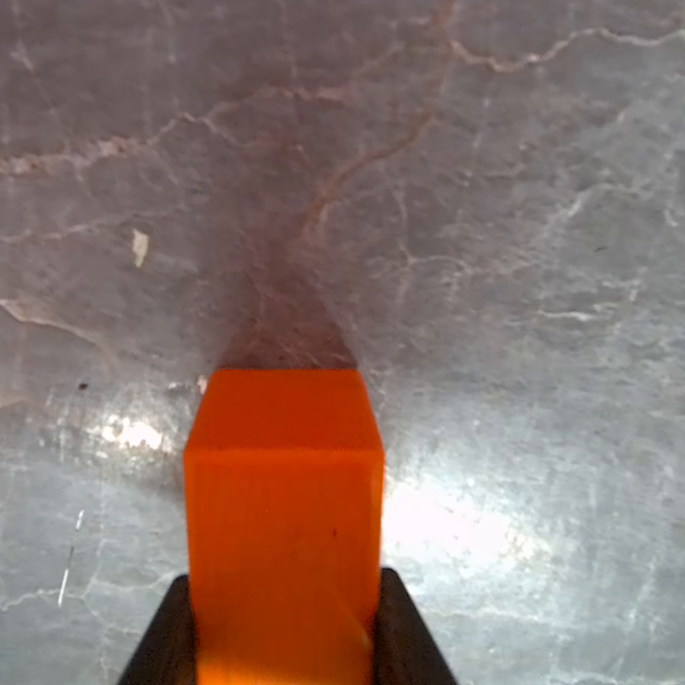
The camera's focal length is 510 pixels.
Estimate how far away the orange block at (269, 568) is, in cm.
7.9
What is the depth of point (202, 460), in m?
0.075
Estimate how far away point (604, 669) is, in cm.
12.1
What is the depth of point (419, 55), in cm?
8.6
